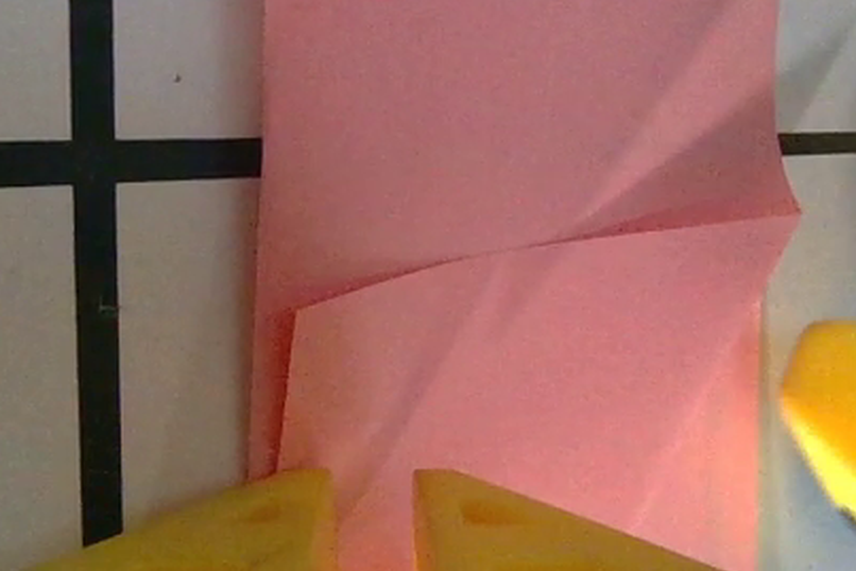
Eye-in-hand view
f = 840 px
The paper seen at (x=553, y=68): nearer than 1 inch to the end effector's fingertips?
No
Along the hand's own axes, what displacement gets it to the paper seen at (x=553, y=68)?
2.4 cm right, then 3.9 cm up, then 3.7 cm forward
